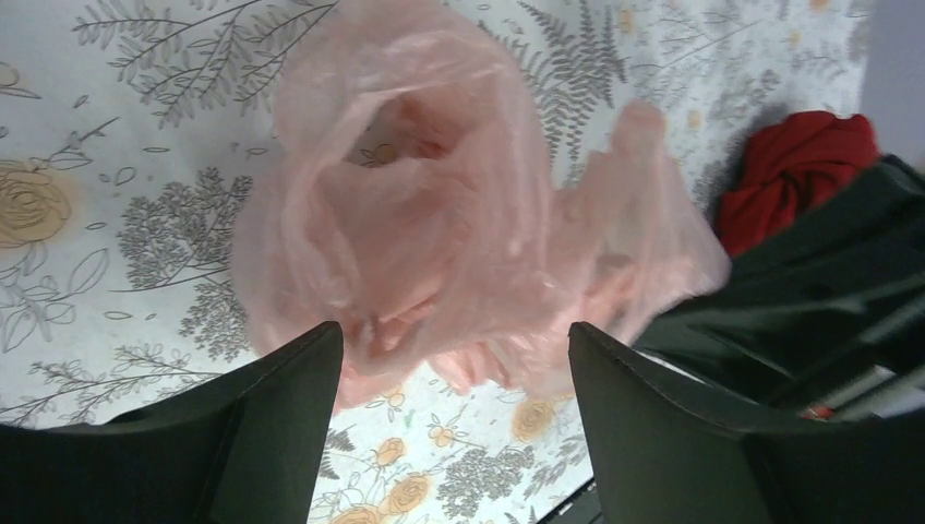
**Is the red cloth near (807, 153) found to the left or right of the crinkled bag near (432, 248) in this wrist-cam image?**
right

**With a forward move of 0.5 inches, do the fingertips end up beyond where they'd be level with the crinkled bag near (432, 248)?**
no

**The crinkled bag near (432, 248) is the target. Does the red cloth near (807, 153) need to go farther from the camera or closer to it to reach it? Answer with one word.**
closer

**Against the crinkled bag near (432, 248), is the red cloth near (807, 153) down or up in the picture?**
up

